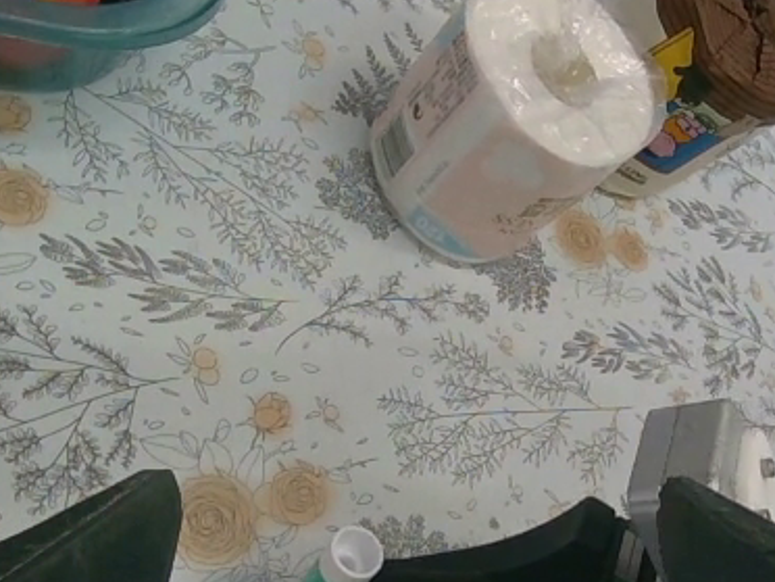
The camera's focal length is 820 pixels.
Tell me which way, left or right, the TCP should go for the small white cap at pixel (x=353, y=558).
left
How far in front of the tool tip does the small white cap at pixel (x=353, y=558) sit along the tool axis, ignoring sideways offset, in meters? No need to be exact. Just the number.
0.06
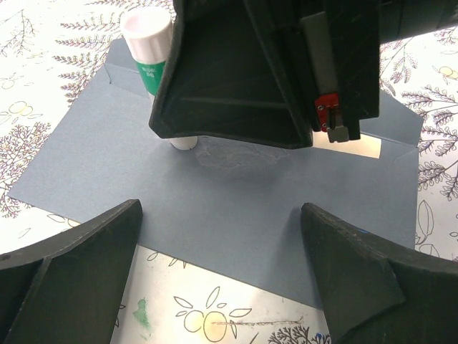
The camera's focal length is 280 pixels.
Tell me which way, left or right, the TCP should go for the glue stick.
left
How far in front of the tool tip does the glue stick sit along the tool axis, ignoring sideways offset, in meters? No need to be exact. Just the number.
0.03
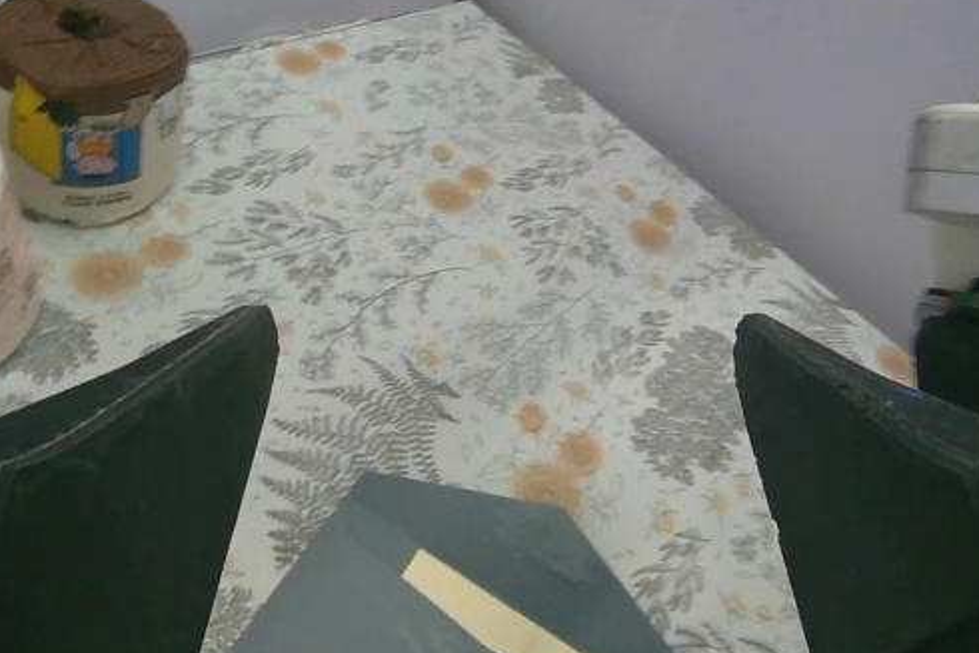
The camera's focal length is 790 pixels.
Tell me which way, left or right, the TCP should go for the envelope.
left
How far in front of the tool tip does the envelope sit along the tool axis, ignoring sideways offset, in meters? No need to be exact. Just the number.
0.04
